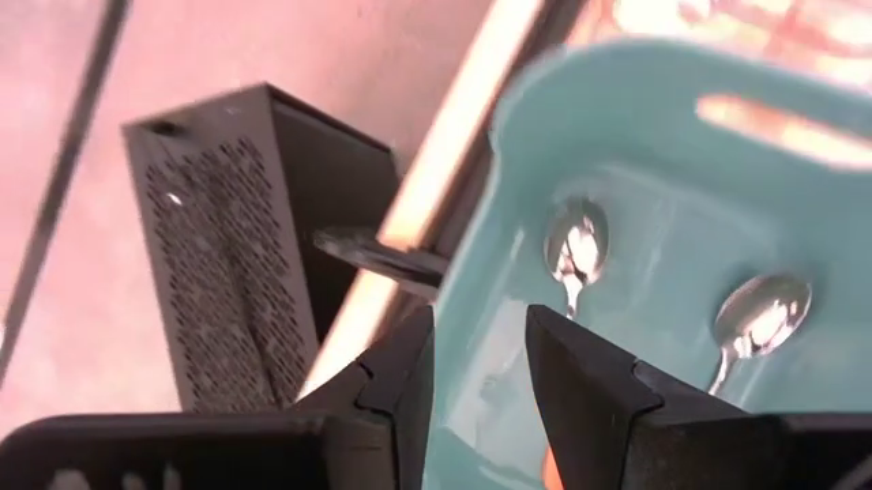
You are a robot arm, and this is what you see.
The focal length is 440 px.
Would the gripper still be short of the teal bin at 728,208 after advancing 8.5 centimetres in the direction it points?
yes
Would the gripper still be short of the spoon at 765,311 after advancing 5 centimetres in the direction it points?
yes
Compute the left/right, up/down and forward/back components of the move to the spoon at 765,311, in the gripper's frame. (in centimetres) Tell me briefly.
Go 14.7 centimetres right, 4.5 centimetres down and 9.3 centimetres forward.
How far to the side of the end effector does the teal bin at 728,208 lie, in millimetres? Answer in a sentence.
The left/right gap between the gripper fingers and the teal bin at 728,208 measures 137 millimetres right.
